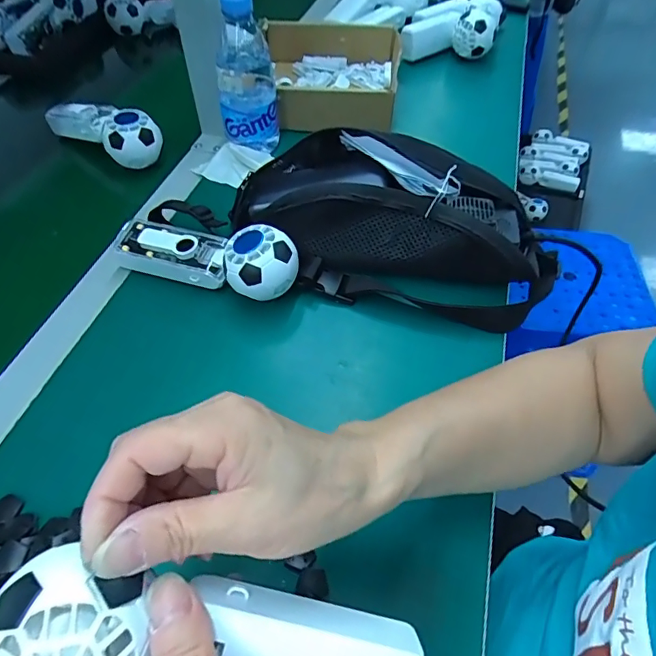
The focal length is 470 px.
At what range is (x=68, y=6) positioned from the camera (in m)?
0.767

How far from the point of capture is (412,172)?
438 millimetres

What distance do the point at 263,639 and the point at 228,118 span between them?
507mm

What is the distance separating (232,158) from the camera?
54.4 centimetres

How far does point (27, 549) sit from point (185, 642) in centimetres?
17.9

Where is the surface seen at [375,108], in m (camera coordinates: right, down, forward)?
(0.058, -0.270, 0.579)

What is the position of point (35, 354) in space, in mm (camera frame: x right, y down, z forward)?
(-246, 23, 396)

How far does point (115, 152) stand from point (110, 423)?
331 millimetres

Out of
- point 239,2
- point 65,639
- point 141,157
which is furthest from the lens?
point 141,157

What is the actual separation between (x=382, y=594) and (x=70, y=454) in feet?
0.773

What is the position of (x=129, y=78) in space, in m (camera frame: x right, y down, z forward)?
(-0.364, -0.456, 0.862)

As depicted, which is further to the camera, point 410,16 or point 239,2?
point 410,16

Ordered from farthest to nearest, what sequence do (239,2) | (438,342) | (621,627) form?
(239,2) > (438,342) > (621,627)

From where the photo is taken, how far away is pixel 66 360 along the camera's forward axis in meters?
0.389

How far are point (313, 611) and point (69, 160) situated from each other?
625 millimetres

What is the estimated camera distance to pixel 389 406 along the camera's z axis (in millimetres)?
363

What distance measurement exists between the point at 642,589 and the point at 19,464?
378 millimetres

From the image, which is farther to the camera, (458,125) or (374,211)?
(458,125)

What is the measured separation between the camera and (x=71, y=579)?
172 millimetres

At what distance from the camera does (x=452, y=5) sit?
75.9 centimetres

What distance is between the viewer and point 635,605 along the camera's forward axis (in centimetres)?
20.4

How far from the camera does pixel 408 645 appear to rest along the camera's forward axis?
0.663 ft

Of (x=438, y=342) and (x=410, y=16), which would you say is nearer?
(x=438, y=342)
